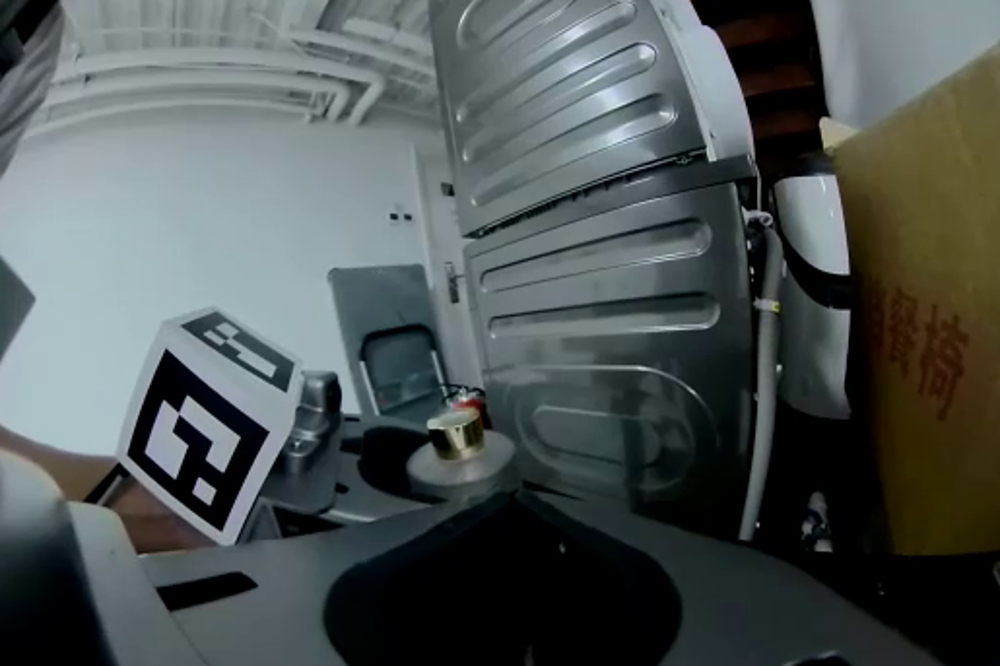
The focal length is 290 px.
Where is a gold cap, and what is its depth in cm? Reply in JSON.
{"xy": [457, 433], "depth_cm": 14.1}
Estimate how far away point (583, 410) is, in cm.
47.0
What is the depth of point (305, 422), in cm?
12.1
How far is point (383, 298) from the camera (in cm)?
170.4
